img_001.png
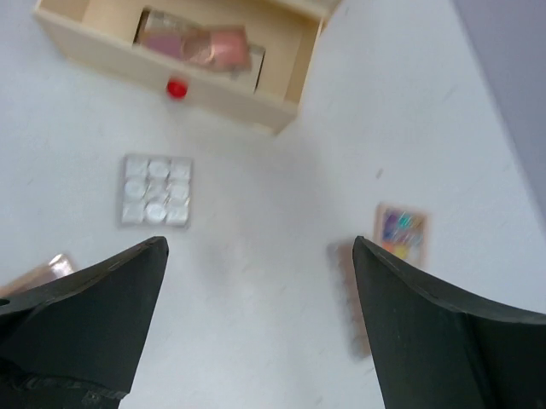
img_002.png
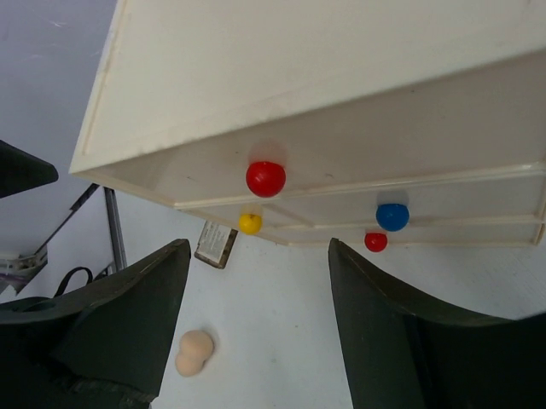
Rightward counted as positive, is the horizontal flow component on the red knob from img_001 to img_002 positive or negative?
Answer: positive
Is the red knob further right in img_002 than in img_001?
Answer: yes
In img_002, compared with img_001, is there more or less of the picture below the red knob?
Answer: less
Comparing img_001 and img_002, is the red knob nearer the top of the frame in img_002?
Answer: no
